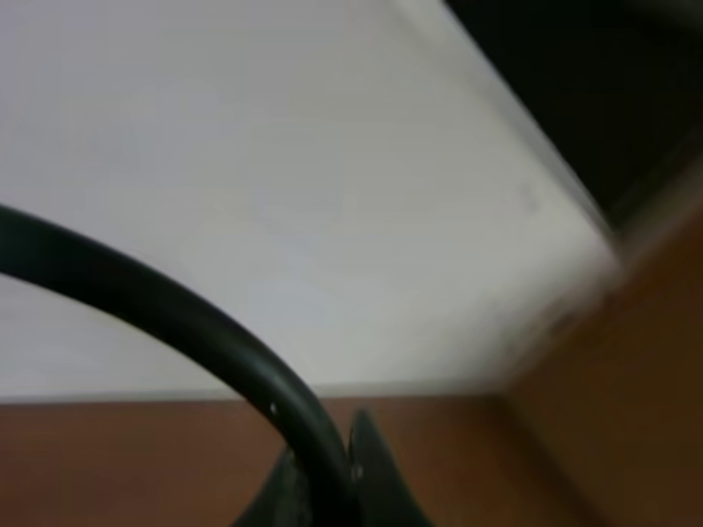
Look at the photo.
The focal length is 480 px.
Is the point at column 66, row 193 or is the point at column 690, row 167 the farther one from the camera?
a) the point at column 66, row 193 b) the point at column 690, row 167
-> b
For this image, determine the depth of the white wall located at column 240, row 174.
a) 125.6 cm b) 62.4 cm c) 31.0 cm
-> c
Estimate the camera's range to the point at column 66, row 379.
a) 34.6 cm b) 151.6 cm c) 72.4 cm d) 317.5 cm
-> a
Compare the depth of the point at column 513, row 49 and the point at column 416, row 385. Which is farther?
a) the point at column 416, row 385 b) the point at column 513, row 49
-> a
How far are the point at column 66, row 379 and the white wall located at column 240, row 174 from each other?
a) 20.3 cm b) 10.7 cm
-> a
